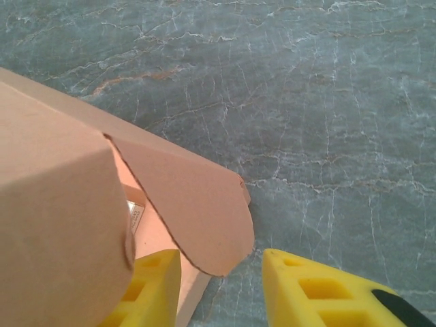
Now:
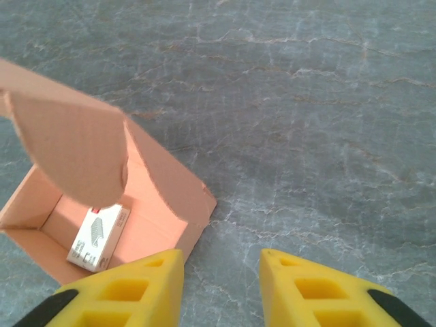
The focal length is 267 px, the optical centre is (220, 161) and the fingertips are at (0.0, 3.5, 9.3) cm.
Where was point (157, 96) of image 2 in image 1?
[170, 53]
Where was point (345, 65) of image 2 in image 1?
out of view
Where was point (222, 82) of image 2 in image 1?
[244, 28]
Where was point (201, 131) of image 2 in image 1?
[228, 84]
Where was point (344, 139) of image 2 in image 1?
[401, 72]
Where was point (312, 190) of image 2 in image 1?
[372, 132]
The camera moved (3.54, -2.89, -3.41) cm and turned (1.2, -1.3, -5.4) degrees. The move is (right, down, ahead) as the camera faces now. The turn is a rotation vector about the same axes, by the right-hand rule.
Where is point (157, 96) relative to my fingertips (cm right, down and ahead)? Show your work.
In image 1: (170, 53)
Lens distortion: small
Without the rotation = (170, 53) rotated by (-1.2, 1.3, 5.4) degrees = (187, 56)
Shift in y = 56 - 96 = -40 px
Pixels from centre = 56 - 161 = -105 px
Depth = (focal length · move down - pixels from centre · move ahead) / shift = (267 · (-2.89) - (-105) · (-3.41)) / (-40) = (-771.63 - 358.05) / (-40) = -1129.68 / (-40) = 28.2 cm
Right of the camera = (x - centre x) · depth / focal length = (157 - 220) · 28.2 / 267 = -6.7 cm
Down from the camera = (y - centre y) · depth / focal length = (96 - 161) · 28.2 / 267 = -6.9 cm
From the fingertips = (right, down, depth) - fingertips = (-6.7, -6.9, 28.2) - (0.0, 3.5, 9.3) = (-6.7, -10.4, 18.9) cm
Between the fingers? no
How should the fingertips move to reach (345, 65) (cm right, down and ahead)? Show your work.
In image 1: out of view, so can't triangulate
Depth ≈ 24.3 cm
Right of the camera = (x - centre x) · depth / focal length = (345 - 220) · 24.3 / 267 = 11.4 cm
Down from the camera = (y - centre y) · depth / focal length = (65 - 161) · 24.3 / 267 = -8.7 cm
From the fingertips = (right, down, depth) - fingertips = (11.4, -8.7, 24.3) - (0.0, 3.5, 9.3) = (11.4, -12.2, 15.0) cm
Between the fingers? no
